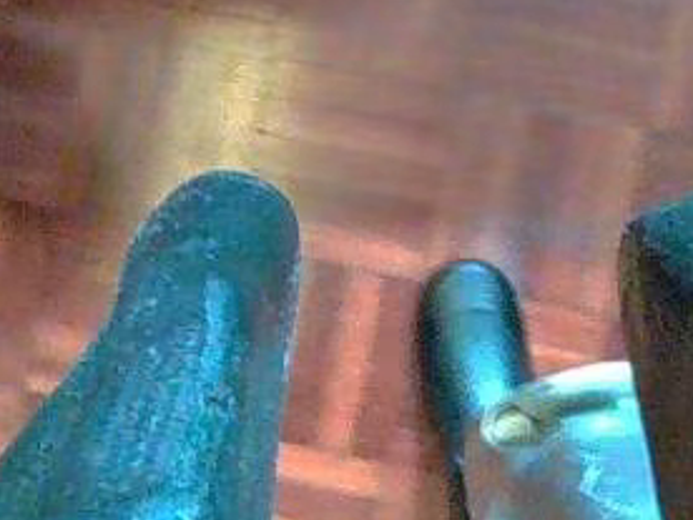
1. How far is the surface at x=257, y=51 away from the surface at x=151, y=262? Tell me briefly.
Best guess: 59.9 centimeters.
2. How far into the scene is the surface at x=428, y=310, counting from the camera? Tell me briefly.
Roughly 65.1 centimeters.
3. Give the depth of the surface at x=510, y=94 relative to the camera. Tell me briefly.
Depth: 65.4 centimeters.
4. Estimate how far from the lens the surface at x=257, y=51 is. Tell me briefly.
Approximately 66.2 centimeters.
